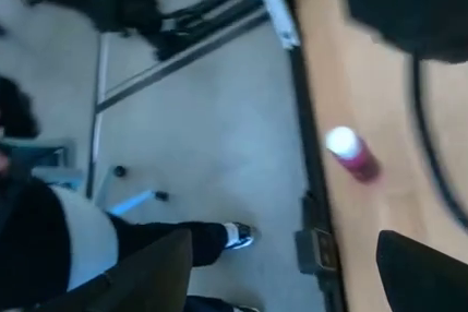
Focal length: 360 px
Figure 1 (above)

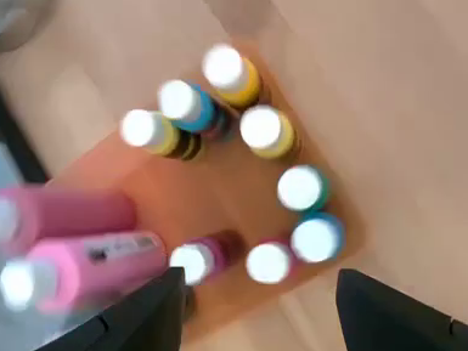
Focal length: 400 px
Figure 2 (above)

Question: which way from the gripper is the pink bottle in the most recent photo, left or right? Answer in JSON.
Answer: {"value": "left"}

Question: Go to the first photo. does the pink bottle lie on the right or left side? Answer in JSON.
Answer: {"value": "right"}

